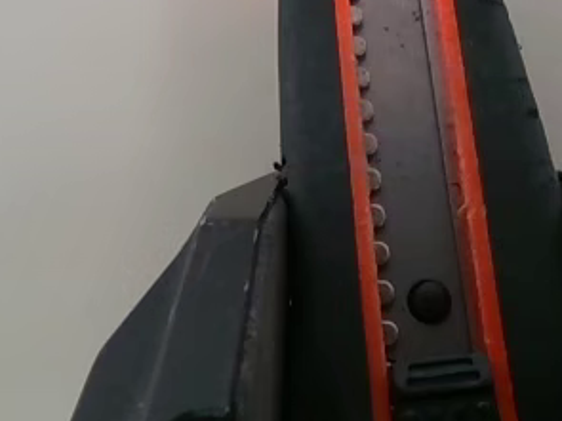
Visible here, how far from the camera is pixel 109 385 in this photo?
2.51 inches

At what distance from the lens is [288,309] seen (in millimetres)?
78

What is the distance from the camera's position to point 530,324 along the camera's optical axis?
75 millimetres

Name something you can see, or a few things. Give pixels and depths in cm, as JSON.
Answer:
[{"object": "utility knife", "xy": [393, 120], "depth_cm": 9.0}]

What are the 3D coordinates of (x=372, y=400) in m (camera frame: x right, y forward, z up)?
(0.009, 0.074, -0.018)

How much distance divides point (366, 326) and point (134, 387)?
2.4 cm

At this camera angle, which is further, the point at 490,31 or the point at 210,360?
the point at 490,31

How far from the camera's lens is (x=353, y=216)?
0.263 ft

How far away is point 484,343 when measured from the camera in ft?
0.25

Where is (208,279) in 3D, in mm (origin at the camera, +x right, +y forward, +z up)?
(-6, 68, -6)

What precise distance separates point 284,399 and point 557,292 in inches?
1.15

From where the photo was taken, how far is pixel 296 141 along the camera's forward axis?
0.09m

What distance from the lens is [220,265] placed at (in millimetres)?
69

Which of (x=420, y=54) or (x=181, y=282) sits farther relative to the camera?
(x=420, y=54)

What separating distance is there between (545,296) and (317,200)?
0.084 ft

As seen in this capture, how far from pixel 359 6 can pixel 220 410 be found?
5.7cm

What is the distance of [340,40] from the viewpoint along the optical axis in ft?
0.29
